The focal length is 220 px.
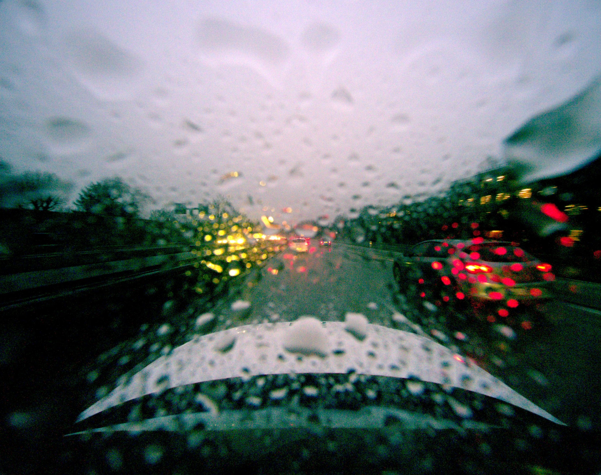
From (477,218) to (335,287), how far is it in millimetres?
37641

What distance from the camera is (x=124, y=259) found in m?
4.27

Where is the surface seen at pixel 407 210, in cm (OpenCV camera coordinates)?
(2125, -515, 4639)

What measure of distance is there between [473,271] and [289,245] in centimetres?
1611

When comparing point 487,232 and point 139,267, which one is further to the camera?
point 487,232

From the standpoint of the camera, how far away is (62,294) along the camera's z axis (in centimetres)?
322

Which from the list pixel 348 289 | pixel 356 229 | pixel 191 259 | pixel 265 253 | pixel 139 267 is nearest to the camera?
pixel 139 267

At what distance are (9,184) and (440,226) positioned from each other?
6875cm

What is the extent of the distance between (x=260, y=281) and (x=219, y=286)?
1375 mm

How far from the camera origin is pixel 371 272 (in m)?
9.50

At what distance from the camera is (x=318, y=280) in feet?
25.9

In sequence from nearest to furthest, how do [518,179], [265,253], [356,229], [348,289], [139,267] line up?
[139,267], [348,289], [265,253], [518,179], [356,229]

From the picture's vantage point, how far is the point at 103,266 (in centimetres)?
372

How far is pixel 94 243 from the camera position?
23037mm

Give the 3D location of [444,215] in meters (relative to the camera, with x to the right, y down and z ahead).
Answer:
(27.01, -4.01, 43.49)

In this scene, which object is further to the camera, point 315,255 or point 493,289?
point 315,255

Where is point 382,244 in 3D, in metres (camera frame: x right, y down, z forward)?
(12.71, 1.38, 37.02)

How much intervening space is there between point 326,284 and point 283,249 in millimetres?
12545

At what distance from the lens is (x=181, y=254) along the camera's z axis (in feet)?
20.3

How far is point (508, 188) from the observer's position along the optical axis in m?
29.5

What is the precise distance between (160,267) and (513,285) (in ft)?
25.5

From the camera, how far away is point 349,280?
7.85 meters

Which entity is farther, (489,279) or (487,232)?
(487,232)
